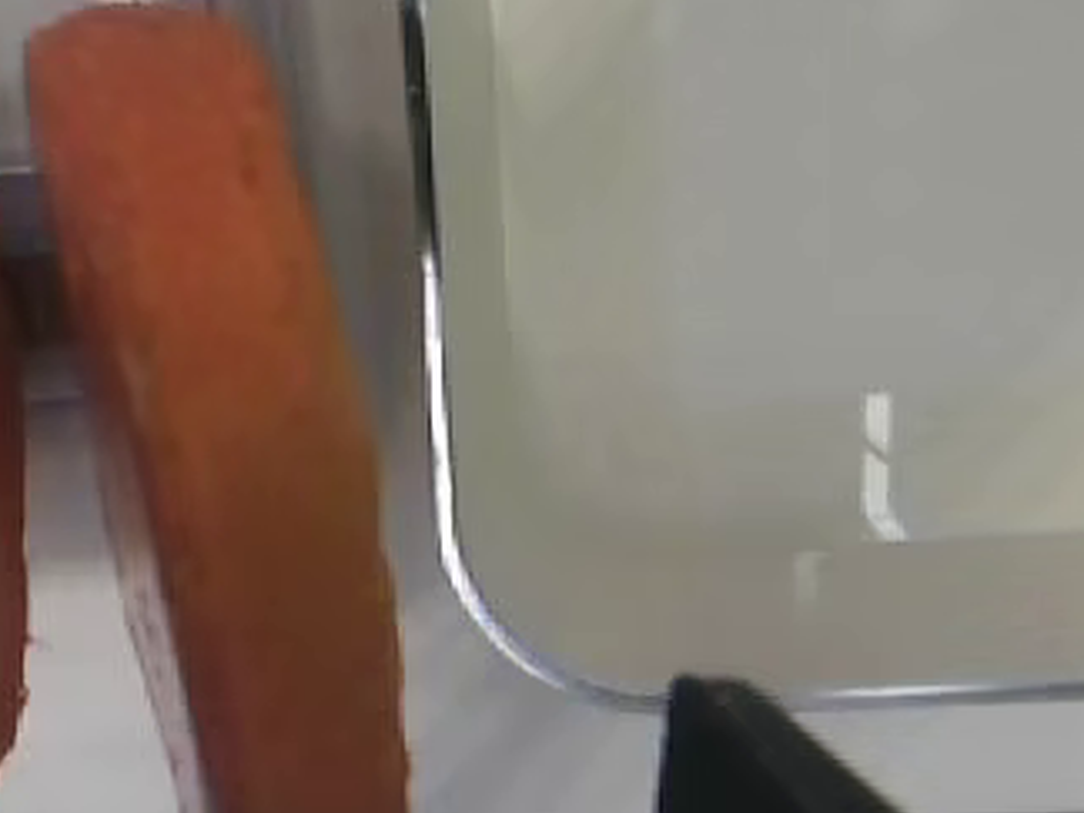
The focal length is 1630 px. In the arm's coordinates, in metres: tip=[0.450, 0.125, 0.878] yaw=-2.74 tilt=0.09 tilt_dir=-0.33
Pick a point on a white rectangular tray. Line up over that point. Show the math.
White rectangular tray: pixel (473, 473)
Where the gripper would land: (319, 693)
Error right in the image ~ 0.017 m
Error up in the image ~ -0.018 m (as if seen from straight overhead; perspective puts the point's pixel above the landing spot)
Image right, in the arm's axes = (cos(yaw), sin(yaw)) = (cos(-2.74), sin(-2.74)) = (-0.920, -0.391)
Image up, in the arm's axes = (-sin(yaw), cos(yaw)) = (0.391, -0.920)
Move = error right * image right + error up * image up = 0.017 * (-0.920, -0.391) + (-0.018) * (0.391, -0.920) = (-0.023, 0.010) m
Goal = tip + move = (0.450, 0.125) + (-0.023, 0.010) = (0.427, 0.135) m
Distance to move = sqrt((-0.023)**2 + 0.010**2) = 0.025 m
Lined up already (within 0.02 m)? 0.025 >= 0.02, so no
